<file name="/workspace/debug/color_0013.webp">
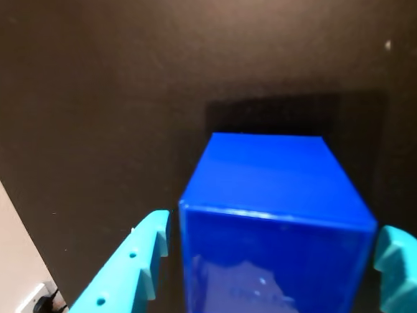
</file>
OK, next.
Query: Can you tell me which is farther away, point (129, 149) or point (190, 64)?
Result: point (129, 149)
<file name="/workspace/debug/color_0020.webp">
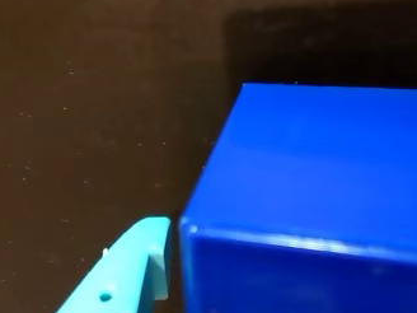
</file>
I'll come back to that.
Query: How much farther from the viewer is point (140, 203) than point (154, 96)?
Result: 2.5 centimetres
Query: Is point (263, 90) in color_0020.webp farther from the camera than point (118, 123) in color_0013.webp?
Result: no
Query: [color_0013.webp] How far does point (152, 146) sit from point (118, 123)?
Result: 2.8 centimetres
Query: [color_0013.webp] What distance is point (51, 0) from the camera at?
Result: 13.2 centimetres
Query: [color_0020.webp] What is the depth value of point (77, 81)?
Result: 15.4 centimetres
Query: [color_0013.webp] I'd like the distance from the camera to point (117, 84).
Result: 15.1 centimetres
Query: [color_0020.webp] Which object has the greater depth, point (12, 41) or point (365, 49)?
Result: point (12, 41)
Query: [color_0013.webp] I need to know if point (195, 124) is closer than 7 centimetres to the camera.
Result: no
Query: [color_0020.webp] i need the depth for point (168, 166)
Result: 16.5 centimetres
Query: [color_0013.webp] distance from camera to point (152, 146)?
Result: 17.1 centimetres
